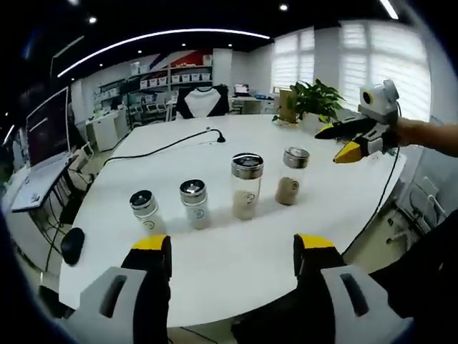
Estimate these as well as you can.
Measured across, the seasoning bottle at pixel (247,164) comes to 4.7 centimeters.
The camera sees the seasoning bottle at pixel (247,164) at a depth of 24.0 centimeters.
